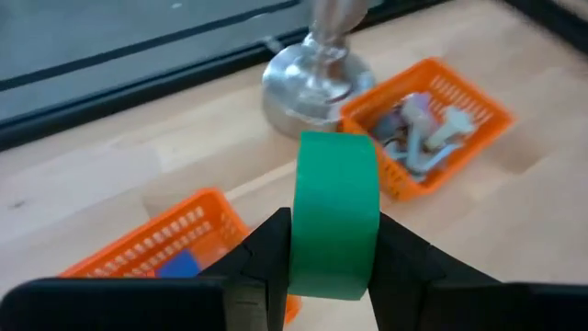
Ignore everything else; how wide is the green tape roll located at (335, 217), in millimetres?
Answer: 24 millimetres
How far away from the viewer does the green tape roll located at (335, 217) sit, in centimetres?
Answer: 8.2 centimetres
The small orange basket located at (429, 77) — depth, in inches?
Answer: 13.8 inches
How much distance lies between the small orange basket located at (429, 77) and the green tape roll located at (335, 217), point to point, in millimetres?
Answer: 329 millimetres
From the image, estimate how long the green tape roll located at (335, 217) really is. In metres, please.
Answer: 0.052 metres
